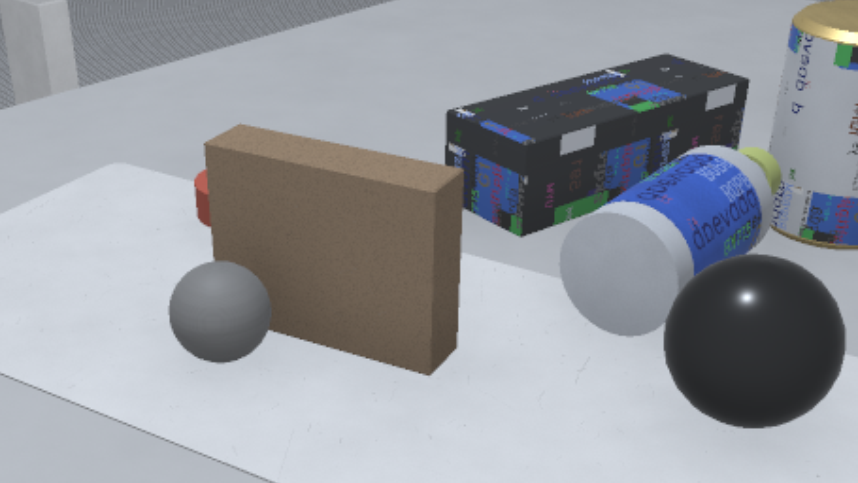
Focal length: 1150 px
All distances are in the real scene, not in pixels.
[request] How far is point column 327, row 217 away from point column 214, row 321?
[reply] 62mm
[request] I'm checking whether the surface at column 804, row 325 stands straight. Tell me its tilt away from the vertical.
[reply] 40 degrees
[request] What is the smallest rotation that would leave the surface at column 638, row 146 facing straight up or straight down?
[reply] 90 degrees
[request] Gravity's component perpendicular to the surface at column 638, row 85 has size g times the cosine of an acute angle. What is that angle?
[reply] 0 degrees
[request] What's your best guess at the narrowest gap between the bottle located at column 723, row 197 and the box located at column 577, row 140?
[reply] 45mm
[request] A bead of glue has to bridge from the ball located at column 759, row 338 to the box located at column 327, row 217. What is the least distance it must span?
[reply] 87mm
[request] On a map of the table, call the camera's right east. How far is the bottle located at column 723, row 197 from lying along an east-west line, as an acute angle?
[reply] 53 degrees
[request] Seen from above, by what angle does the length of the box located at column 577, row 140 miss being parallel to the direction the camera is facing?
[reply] 51 degrees
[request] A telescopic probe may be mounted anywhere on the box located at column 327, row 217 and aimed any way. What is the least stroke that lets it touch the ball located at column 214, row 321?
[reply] 5mm
